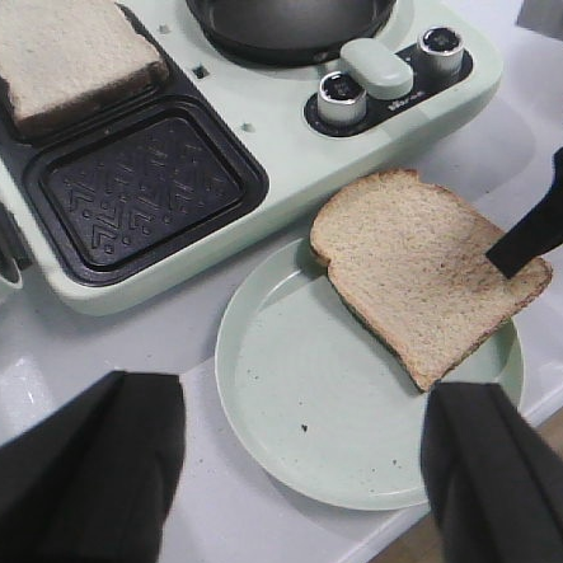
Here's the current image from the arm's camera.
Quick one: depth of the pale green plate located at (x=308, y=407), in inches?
15.0 inches
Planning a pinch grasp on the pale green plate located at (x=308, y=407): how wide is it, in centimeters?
10.9 centimeters
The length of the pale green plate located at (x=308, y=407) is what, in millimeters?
164 millimeters
